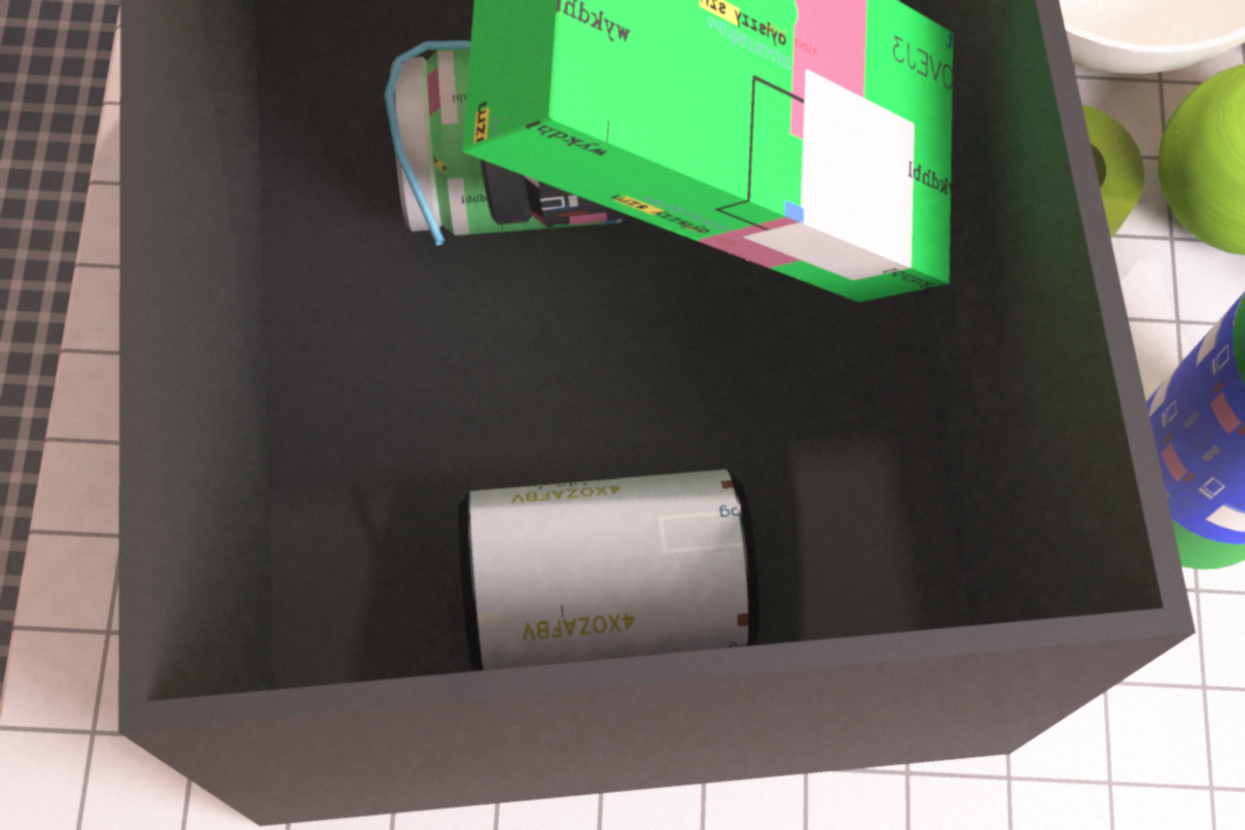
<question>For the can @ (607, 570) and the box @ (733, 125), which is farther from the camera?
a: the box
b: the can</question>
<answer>b: the can</answer>
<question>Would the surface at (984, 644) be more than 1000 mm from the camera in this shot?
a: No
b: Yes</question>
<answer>a: No</answer>
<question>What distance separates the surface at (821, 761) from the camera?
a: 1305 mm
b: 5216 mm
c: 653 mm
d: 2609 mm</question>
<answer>c: 653 mm</answer>
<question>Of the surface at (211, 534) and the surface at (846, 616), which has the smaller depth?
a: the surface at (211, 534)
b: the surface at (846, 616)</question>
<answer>a: the surface at (211, 534)</answer>
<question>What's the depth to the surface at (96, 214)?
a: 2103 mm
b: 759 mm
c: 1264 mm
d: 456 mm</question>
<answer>b: 759 mm</answer>
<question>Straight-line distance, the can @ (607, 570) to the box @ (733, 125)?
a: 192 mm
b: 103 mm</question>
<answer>a: 192 mm</answer>
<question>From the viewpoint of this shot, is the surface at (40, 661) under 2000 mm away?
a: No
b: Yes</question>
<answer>b: Yes</answer>
